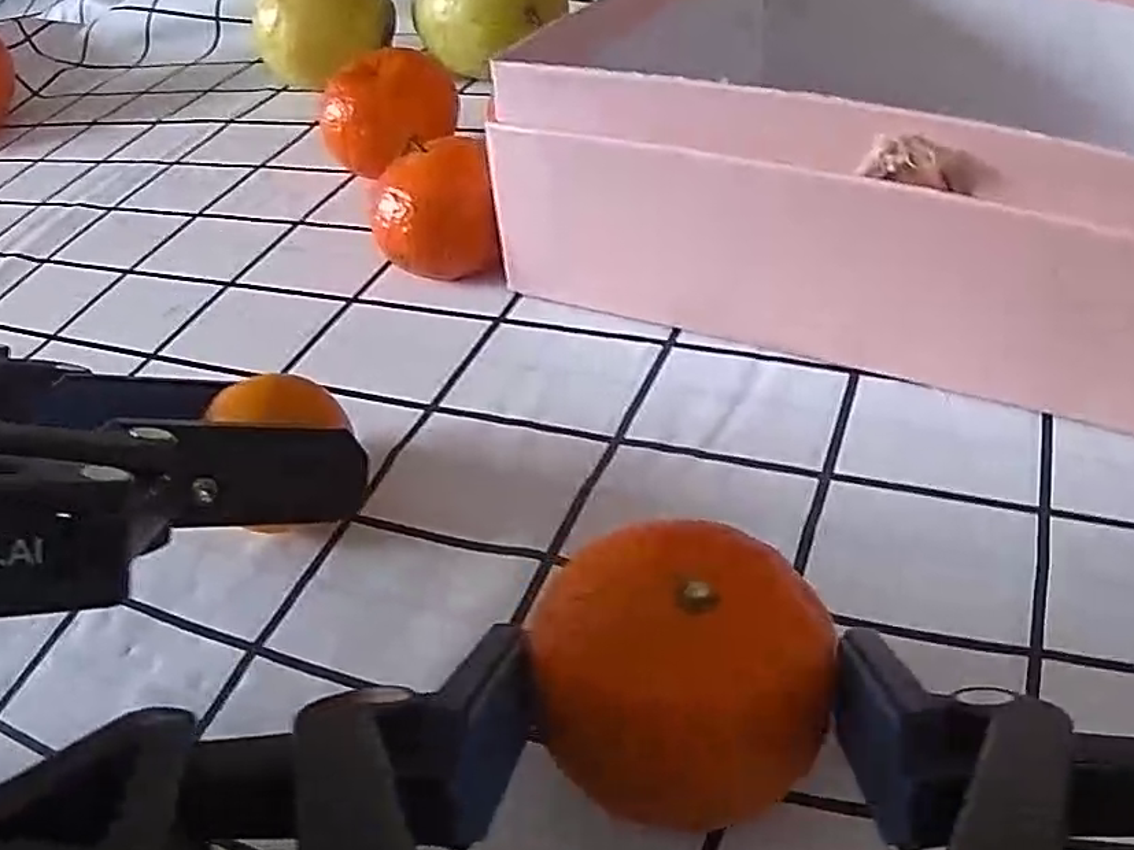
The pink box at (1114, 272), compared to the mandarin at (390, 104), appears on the right side in the image.
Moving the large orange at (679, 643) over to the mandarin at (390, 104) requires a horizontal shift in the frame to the left.
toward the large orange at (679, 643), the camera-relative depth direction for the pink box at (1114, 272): closer
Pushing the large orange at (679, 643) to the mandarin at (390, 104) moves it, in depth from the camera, farther
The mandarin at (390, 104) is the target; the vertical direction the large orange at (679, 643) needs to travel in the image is up.
